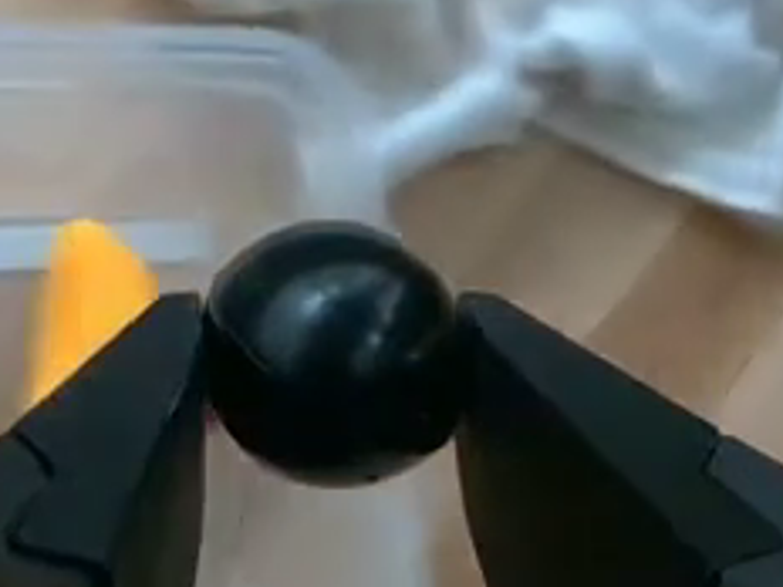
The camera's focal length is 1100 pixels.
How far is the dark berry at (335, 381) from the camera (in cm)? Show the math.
Physical size ≈ 2.3 cm
Opposite edges: (335, 224), (335, 484)
Apparent size = 484 - 224 = 260 px
Distance = focal length * physical size / apparent size = 1100 * 2.3 / 260 = 9.7 cm
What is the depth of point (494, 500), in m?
0.09
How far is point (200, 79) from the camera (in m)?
0.28
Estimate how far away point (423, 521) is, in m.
0.31
